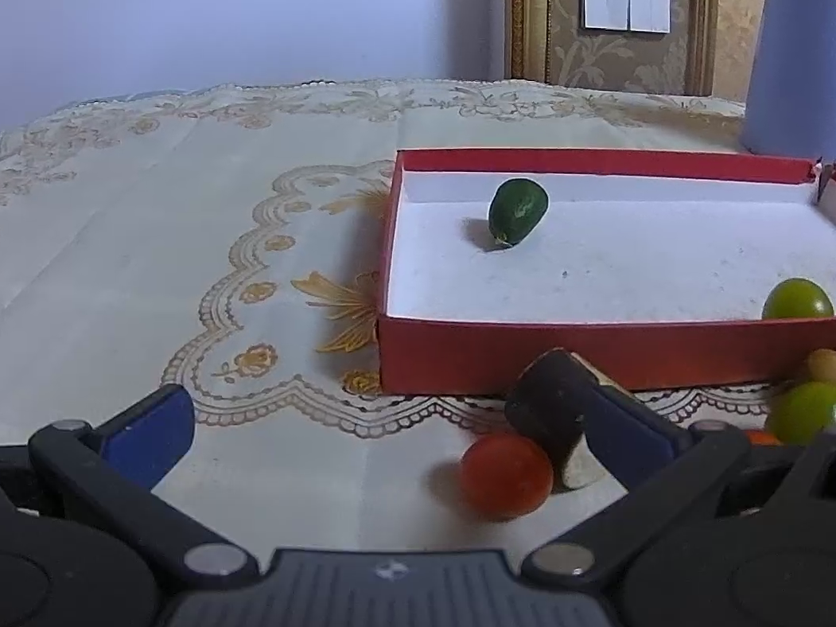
(1) What is the position of the blue kettle in cm, measured from the camera along the axes x right, y down, z forward?
Solution: (37.7, -15.1, 39.8)
